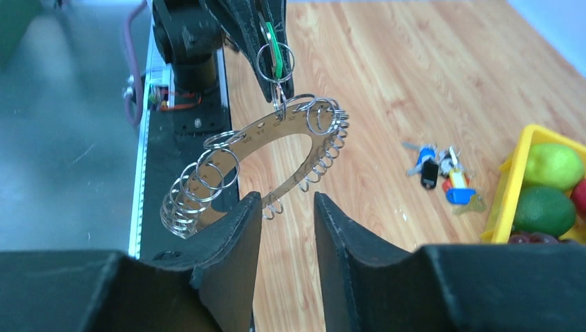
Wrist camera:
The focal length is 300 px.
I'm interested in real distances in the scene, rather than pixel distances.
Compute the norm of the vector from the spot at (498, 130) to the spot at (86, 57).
around 70.8 cm
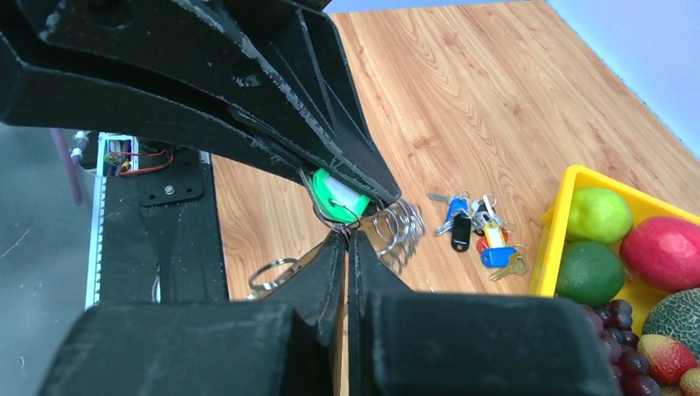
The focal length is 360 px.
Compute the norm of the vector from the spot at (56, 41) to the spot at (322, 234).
around 35.4 cm
